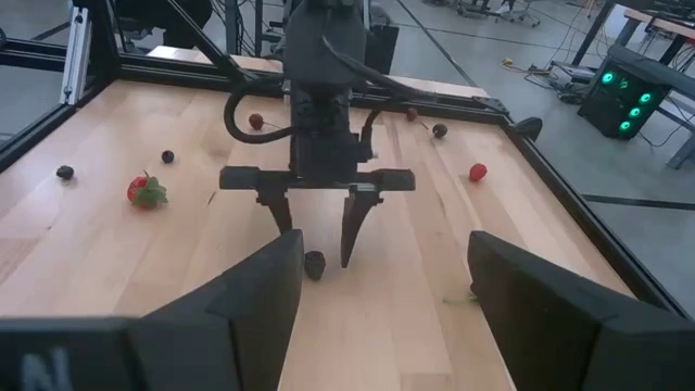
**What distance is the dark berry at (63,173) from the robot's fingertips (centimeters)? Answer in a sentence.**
The gap from the gripper tips to the dark berry at (63,173) is around 44 cm.

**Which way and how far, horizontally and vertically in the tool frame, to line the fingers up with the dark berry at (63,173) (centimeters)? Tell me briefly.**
It's 33 cm left and 6 cm down.

